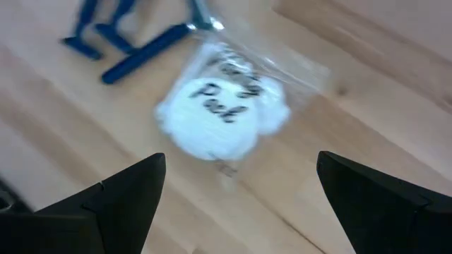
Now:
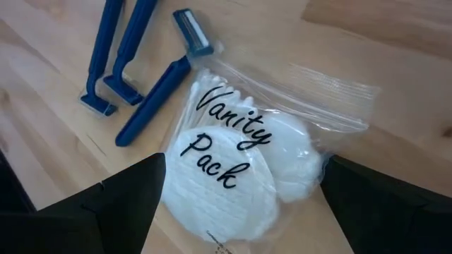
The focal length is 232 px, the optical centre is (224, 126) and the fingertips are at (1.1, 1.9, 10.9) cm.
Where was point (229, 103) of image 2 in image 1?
[234, 64]
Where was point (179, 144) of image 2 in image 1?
[189, 89]
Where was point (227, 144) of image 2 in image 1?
[230, 93]
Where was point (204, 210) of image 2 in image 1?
[206, 137]
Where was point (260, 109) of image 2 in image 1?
[256, 72]
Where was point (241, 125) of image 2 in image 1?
[241, 80]
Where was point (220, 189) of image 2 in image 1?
[221, 123]
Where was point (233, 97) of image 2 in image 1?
[237, 60]
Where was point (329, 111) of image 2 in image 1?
[300, 79]
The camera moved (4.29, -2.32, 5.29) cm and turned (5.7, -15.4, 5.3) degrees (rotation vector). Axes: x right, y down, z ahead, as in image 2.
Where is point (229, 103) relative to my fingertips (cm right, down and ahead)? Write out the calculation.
Match in image 1: (234, 64)
Lens distortion: small
Corrected for the turn = (234, 64) rotated by (-5.7, 15.4, -5.3) degrees = (293, 82)
Parallax in x = 293 - 229 = 64 px
Pixels from centre = 293 - 224 = 69 px
Depth = (focal length * move right - pixels from centre * move ahead) / parallax = (232 * 4.29 - 69 * 5.29) / 64 = (995.28 - 365.01) / 64 = 630.27 / 64 = 9.8 cm
Right of the camera = (x - centre x) * depth / focal length = (229 - 224) * 9.8 / 232 = 0.2 cm
Down from the camera = (y - centre y) * depth / focal length = (103 - 126) * 9.8 / 232 = -1.0 cm
From the fingertips = (right, down, depth) - fingertips = (0.2, -1.0, 9.8) - (1.1, 1.9, 10.9) = (-0.9, -2.9, -1.1) cm
Is that point where the fingertips would close? no
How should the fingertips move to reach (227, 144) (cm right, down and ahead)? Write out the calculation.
Match in image 1: (230, 93)
Lens distortion: small
Corrected for the turn = (230, 93) rotated by (-5.7, 15.4, -5.3) degrees = (292, 112)
Parallax in x = 292 - 227 = 65 px
Pixels from centre = 292 - 224 = 68 px
Depth = (focal length * move right - pixels from centre * move ahead) / parallax = (232 * 4.29 - 68 * 5.29) / 65 = (995.28 - 359.72) / 65 = 635.56 / 65 = 9.8 cm
Right of the camera = (x - centre x) * depth / focal length = (227 - 224) * 9.8 / 232 = 0.1 cm
Down from the camera = (y - centre y) * depth / focal length = (144 - 126) * 9.8 / 232 = 0.8 cm
From the fingertips = (right, down, depth) - fingertips = (0.1, 0.8, 9.8) - (1.1, 1.9, 10.9) = (-1.0, -1.1, -1.1) cm
Is that point where the fingertips would close? maybe
